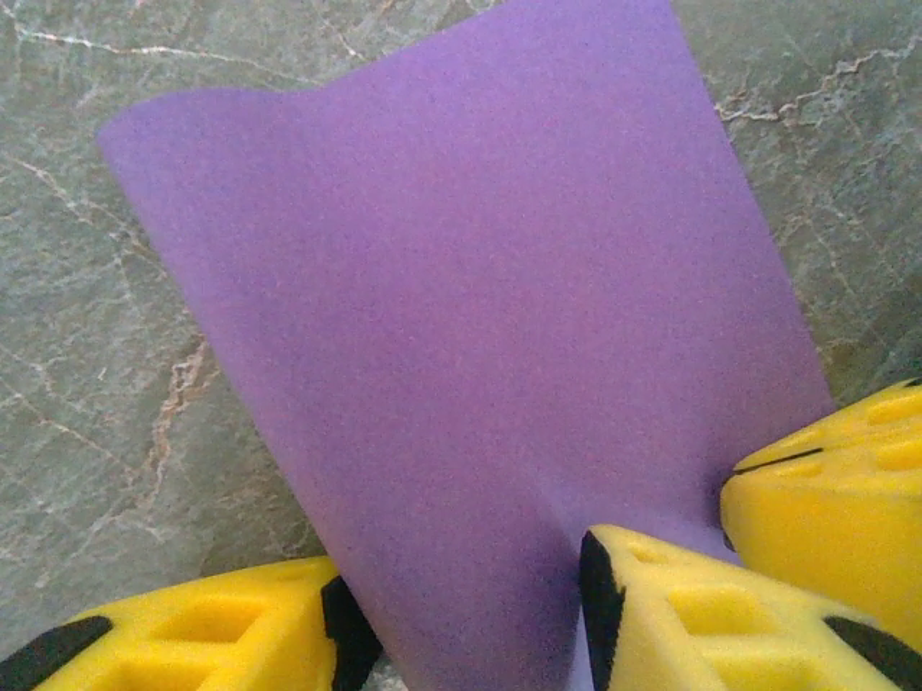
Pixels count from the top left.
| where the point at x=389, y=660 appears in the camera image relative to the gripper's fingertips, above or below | below |
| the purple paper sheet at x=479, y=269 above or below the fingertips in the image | above |
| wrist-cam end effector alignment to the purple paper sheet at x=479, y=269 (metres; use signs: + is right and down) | [0.002, -0.045] |
